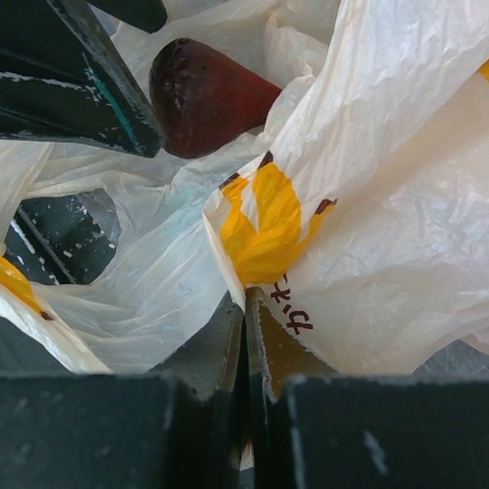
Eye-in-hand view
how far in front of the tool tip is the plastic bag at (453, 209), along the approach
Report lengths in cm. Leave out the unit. 0.8
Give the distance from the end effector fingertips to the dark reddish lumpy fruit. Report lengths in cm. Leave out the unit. 8.5
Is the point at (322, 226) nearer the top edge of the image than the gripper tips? yes
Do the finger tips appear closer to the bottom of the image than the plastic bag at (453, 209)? yes
